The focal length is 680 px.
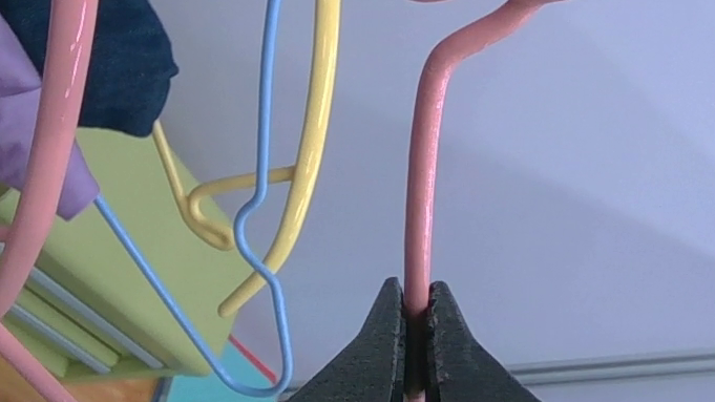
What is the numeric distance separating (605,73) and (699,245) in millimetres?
305

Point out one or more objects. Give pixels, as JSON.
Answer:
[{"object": "bare pink hanger", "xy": [420, 187]}]

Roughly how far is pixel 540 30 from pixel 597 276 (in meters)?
0.393

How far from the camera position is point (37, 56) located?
0.260 m

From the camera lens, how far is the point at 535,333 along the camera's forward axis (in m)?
1.000

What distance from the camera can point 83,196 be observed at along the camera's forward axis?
0.255m

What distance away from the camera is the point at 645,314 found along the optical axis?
93.3 centimetres

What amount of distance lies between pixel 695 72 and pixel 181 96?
0.523m

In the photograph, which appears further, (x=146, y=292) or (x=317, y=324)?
(x=317, y=324)

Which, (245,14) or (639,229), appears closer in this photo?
(245,14)

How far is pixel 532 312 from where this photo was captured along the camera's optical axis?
96.0cm

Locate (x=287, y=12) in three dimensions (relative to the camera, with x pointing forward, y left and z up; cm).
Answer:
(64.6, 6.4, 17.6)

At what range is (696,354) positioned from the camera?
98.4 centimetres

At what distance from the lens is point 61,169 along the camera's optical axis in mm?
185

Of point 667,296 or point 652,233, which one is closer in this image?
point 652,233

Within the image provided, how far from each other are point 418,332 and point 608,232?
0.762 metres

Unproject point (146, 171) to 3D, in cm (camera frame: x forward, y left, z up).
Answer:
(60.1, 17.8, 2.5)

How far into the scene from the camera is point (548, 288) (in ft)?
2.998
